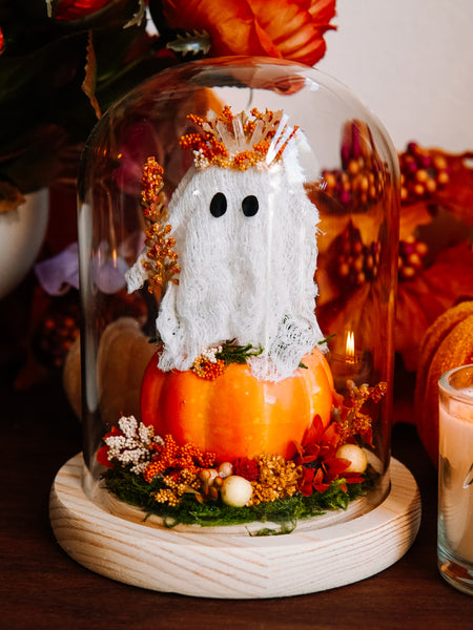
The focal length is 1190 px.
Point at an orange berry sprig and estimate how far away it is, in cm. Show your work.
Position in the image: (158, 230)
Edges: (150, 158), (161, 290)
Apparent size = √((161 - 150)² + (290 - 158)²) = 132 px
True size ≈ 5.0 cm
Distance = focal length × true size / apparent size = 1190 × 5.0 / 132 = 45.1 cm
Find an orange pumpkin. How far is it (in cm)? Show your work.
Position in the image: (238, 407)
Edges: (141, 410), (330, 405)
Apparent size = √((330 - 141)² + (410 - 405)²) = 189 px
True size ≈ 6.9 cm
Distance = focal length × true size / apparent size = 1190 × 6.9 / 189 = 43.4 cm
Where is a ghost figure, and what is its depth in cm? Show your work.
Position in the image: (243, 266)
Edges: (241, 114), (253, 373)
Apparent size = √((253 - 241)² + (373 - 114)²) = 259 px
True size ≈ 9.5 cm
Distance = focal length × true size / apparent size = 1190 × 9.5 / 259 = 43.6 cm
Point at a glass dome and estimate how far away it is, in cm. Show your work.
Position in the image: (237, 294)
Edges: (233, 521), (243, 58)
Apparent size = √((243 - 233)² + (521 - 58)²) = 463 px
True size ≈ 17.4 cm
Distance = focal length × true size / apparent size = 1190 × 17.4 / 463 = 44.7 cm
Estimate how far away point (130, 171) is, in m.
0.491
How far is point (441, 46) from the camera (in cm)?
62.6
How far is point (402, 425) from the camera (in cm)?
57.5
